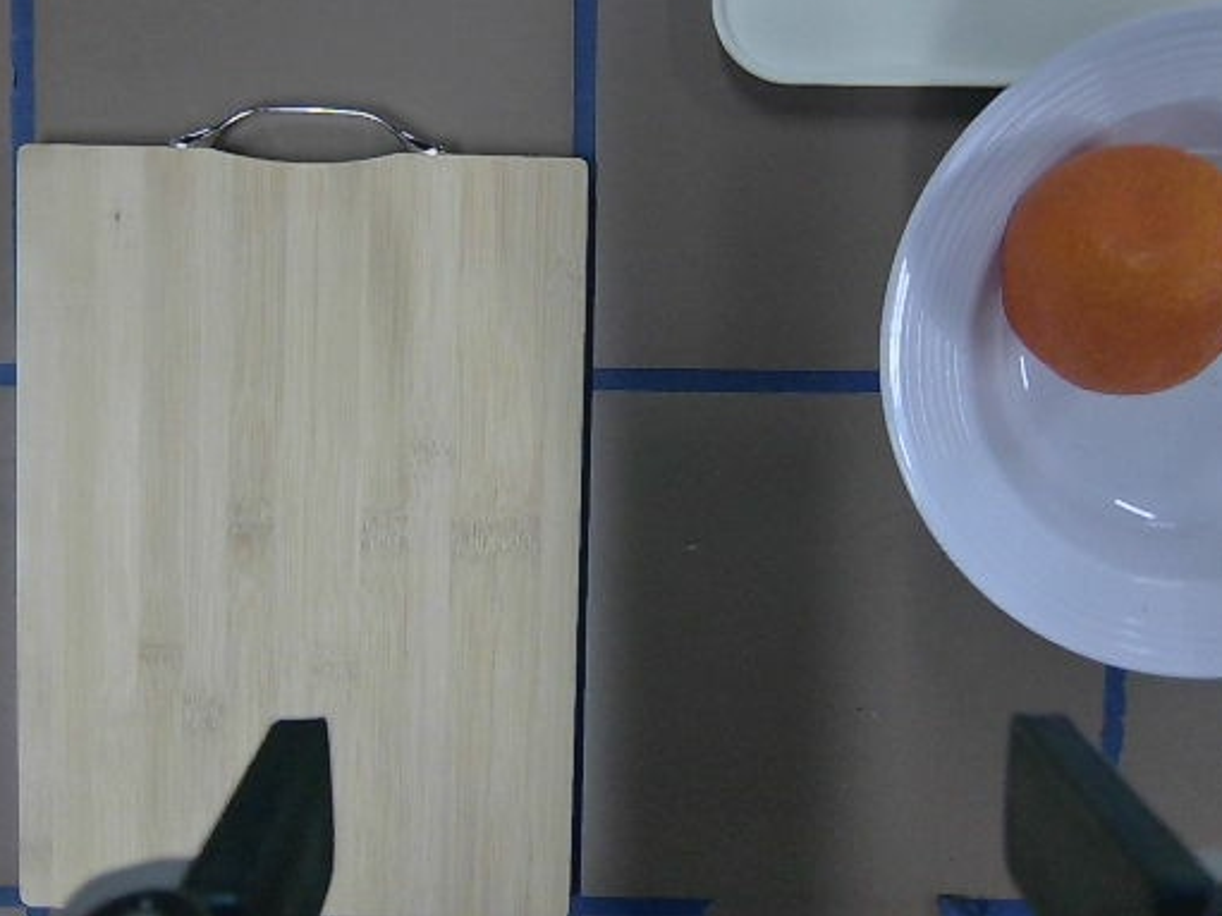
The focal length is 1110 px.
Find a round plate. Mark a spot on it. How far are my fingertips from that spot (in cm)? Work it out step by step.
Where the fingertips would meet: at (658, 745), depth ≈ 16.0 cm
Round plate: at (1149, 529), depth ≈ 47.7 cm
Ahead = object depth - fingertip depth = 47.7 - 16.0 = 31.7 cm
Right of the fingertips ≈ 23.5 cm
Down from the fingertips ≈ 2.2 cm
Total distance = sqrt(ahead^2 + right^2 + down^2) = sqrt(31.7^2 + 23.5^2 + 2.2^2) = 39.5 cm
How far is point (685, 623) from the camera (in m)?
0.491
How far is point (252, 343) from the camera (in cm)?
46.9
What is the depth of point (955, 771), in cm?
49.3
